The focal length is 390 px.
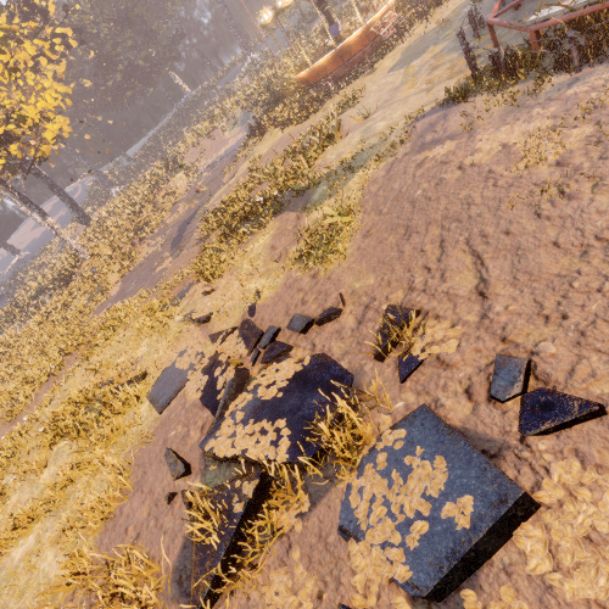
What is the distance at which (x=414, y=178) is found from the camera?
8.62 metres

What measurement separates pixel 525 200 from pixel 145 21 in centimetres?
6522

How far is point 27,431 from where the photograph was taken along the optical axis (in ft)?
36.9

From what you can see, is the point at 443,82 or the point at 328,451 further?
the point at 443,82

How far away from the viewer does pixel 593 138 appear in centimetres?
583

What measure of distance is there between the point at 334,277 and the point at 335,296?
71 centimetres

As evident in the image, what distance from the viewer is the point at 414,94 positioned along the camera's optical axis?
13344 mm

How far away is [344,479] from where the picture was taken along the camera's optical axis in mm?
4683

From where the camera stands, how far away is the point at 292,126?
22.1 meters

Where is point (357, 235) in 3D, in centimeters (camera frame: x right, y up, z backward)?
(125, 157, -904)

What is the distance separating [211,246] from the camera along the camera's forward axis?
1453cm

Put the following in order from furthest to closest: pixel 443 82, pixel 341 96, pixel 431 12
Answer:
pixel 431 12, pixel 341 96, pixel 443 82

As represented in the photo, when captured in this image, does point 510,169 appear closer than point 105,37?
Yes

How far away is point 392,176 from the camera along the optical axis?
9511 millimetres

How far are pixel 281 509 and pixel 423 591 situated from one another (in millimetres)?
2073

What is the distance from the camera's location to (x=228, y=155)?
3416 cm

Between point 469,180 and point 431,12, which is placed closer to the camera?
point 469,180

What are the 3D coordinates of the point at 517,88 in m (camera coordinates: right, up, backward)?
(4.70, 4.75, -8.60)

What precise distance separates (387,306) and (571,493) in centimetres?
366

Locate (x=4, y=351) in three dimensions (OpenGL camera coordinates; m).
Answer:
(-18.98, -3.04, -25.60)

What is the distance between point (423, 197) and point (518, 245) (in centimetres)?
285

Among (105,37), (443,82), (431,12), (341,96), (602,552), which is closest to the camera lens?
(602,552)

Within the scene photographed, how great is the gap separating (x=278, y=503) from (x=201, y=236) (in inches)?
542
